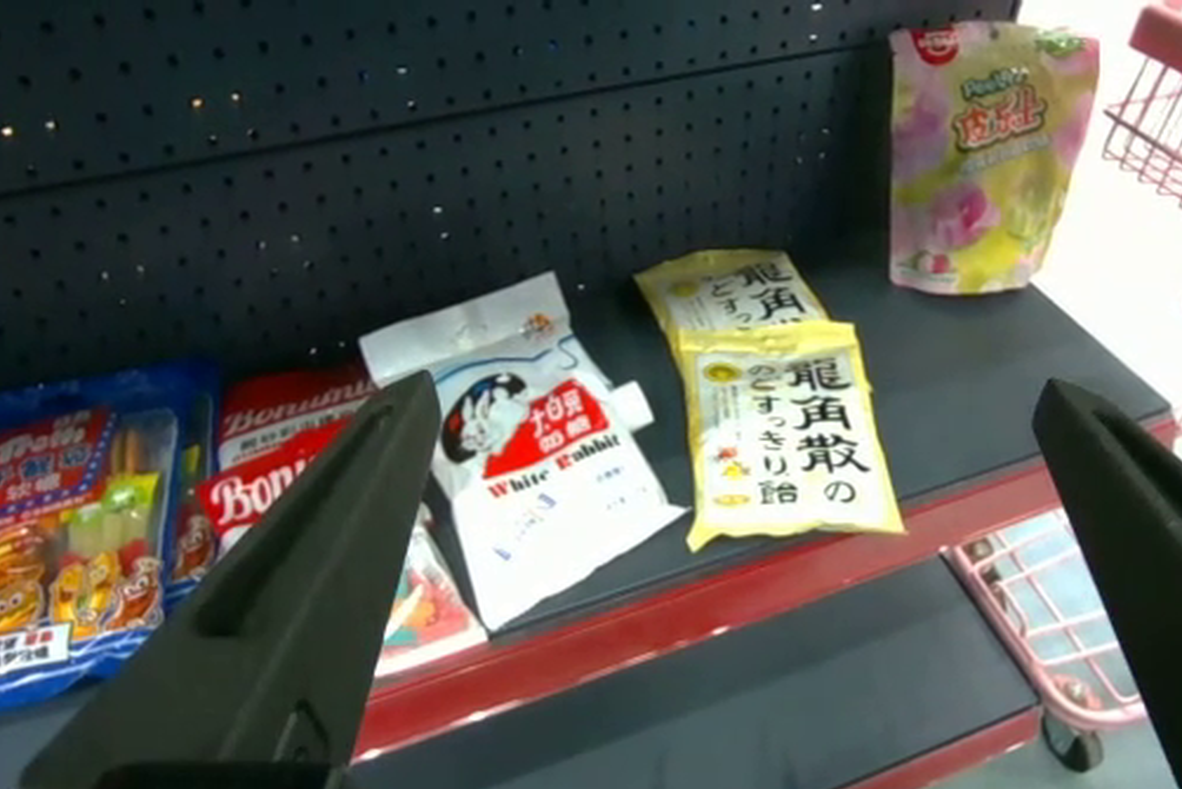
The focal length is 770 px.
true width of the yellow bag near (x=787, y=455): 12.2 centimetres
